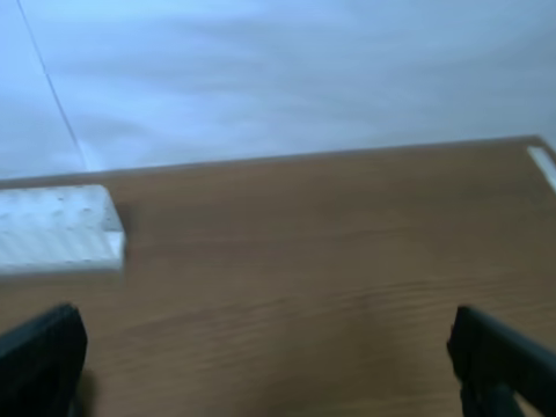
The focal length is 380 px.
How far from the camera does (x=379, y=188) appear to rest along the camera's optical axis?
58.3 centimetres

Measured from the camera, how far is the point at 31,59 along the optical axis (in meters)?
0.441

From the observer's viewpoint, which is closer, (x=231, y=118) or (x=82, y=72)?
(x=82, y=72)

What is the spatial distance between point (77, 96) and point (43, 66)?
0.049m

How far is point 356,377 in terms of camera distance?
0.383m

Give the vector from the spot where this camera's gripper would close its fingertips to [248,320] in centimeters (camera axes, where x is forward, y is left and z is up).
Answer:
(32.5, 3.1, -9.6)

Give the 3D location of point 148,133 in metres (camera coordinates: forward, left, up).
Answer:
(0.542, 0.187, 0.108)

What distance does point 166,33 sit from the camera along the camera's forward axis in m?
0.448

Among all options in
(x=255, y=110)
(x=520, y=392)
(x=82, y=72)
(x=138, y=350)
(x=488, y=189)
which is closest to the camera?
(x=520, y=392)

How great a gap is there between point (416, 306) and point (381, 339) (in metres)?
0.065

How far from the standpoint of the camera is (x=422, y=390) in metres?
0.377

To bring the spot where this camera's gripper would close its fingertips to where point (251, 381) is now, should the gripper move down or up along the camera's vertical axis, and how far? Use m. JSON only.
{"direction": "down", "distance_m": 0.144}

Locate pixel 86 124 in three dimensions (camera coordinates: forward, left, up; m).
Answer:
(0.514, 0.265, 0.116)

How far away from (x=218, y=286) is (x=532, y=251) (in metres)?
0.416

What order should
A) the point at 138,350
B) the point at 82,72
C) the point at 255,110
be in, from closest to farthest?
1. the point at 138,350
2. the point at 82,72
3. the point at 255,110

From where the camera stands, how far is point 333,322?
42.5cm

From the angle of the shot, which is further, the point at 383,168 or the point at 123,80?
the point at 383,168

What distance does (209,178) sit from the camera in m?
0.582

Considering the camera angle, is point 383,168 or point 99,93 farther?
point 383,168

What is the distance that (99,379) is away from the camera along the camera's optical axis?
1.208 ft

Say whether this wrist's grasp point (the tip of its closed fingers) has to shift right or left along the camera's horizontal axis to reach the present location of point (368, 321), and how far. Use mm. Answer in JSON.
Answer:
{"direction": "right", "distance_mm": 105}

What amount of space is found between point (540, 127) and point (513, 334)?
0.750 m

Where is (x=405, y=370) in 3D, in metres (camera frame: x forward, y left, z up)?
(0.391, -0.132, -0.167)

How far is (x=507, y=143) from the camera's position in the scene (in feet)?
2.222

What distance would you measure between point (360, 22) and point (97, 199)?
38.7cm

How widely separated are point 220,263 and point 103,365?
0.556ft

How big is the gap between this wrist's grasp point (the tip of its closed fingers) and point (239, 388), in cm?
31.3
